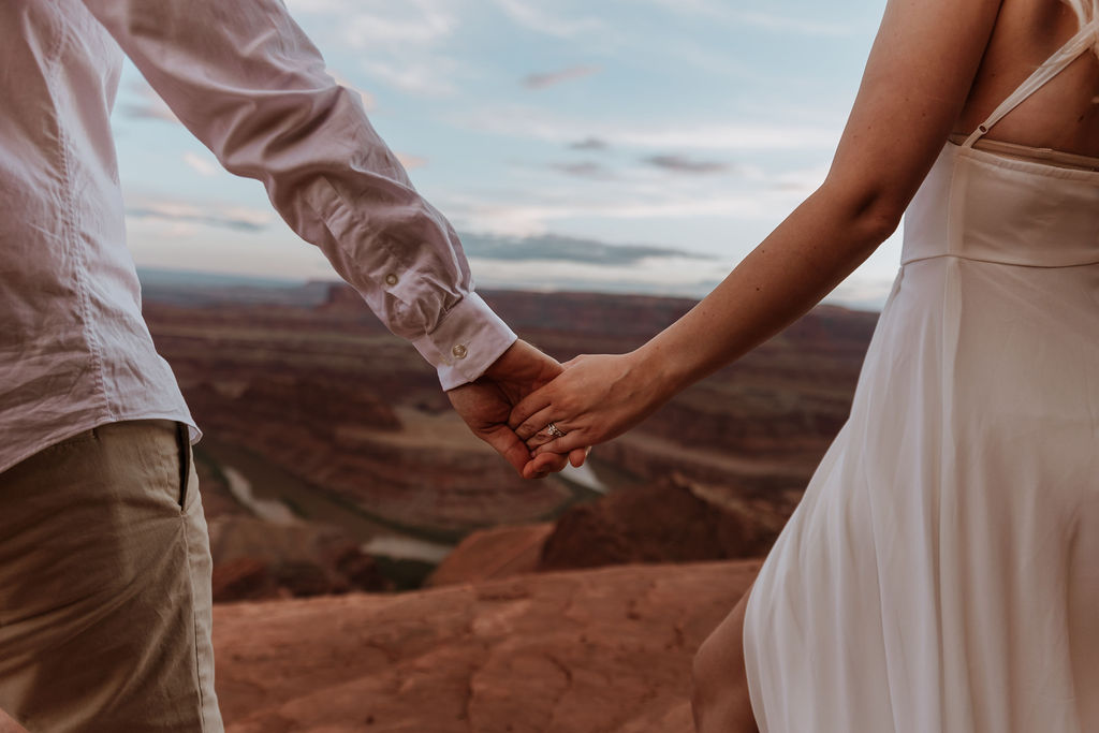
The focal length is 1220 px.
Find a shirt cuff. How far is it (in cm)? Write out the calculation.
Location: (465, 341)
Edge pixels: (437, 368), (496, 314)
Span in the image = sqrt((496 - 437)^2 + (368 - 314)^2) = 80 px
Actual span: about 9.0 cm
Depth = focal length * actual span / span in the image = 1220 * 9.0 / 80 = 137.2 cm
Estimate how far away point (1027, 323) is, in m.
1.16
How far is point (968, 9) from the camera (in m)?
1.10
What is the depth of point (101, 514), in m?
1.08
